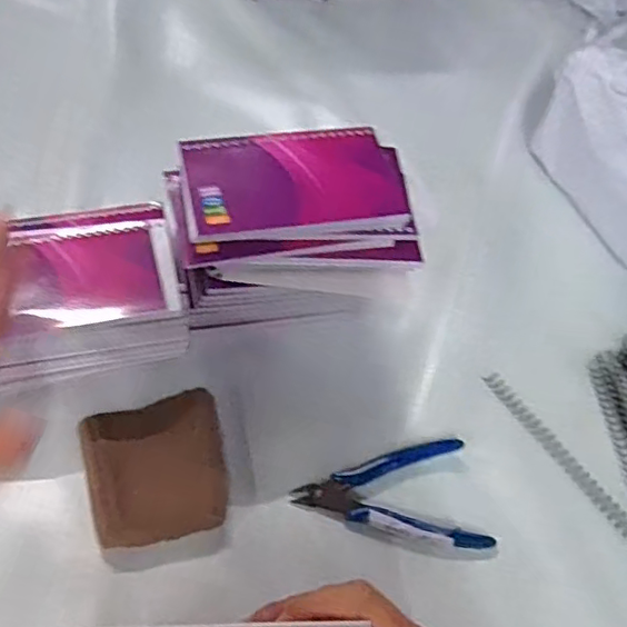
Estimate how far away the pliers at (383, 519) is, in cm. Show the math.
Edges: (291, 492), (495, 547)
Real size across the view: about 13.6 cm
Size in the image = sqrt((495 - 291)^2 + (547 - 492)^2) = 211 px
Focal length: about 650 px
Depth = focal length * real size / size in the image = 650 * 13.6 / 211 = 41.9 cm
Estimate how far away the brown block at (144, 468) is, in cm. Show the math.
Edges: (143, 406), (169, 541)
Real size across the view: about 8.7 cm
Size in the image = sqrt((169 - 143)^2 + (541 - 406)^2) = 137 px
Depth = focal length * real size / size in the image = 650 * 8.7 / 137 = 41.3 cm
